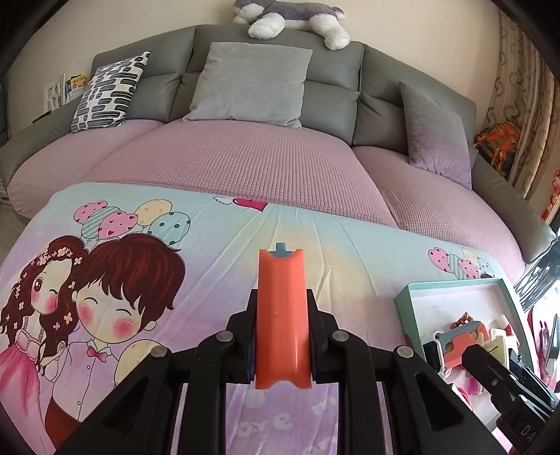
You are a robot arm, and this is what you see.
greater camera distance (the point at x=224, y=133, the point at x=101, y=195):
the point at x=224, y=133
the point at x=356, y=146 minus the point at x=159, y=185 depth:
46.7 cm
sensor-to-point at x=391, y=159 distance:
65.7 cm
lens-to-point at x=450, y=315 distance:
21.5 cm
